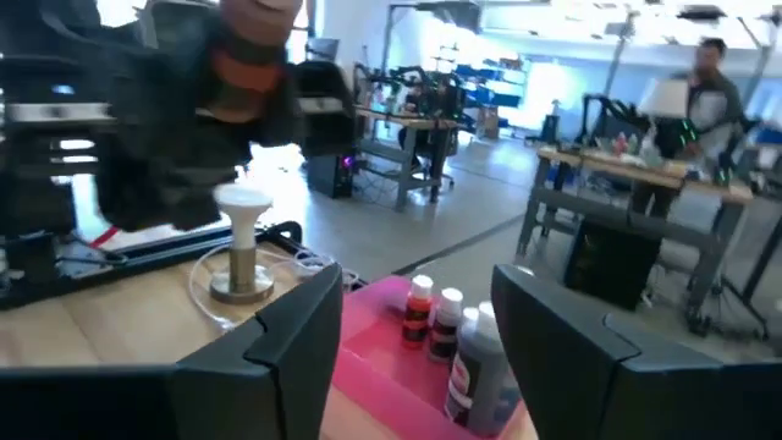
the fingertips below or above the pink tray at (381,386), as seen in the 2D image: above
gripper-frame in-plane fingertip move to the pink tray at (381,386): 18 mm left / 256 mm down
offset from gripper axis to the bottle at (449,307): 66 mm right / 234 mm down
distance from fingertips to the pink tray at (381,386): 344 mm
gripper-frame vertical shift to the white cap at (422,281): 218 mm down
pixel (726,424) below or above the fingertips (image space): below
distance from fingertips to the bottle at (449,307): 420 mm
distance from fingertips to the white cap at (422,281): 439 mm
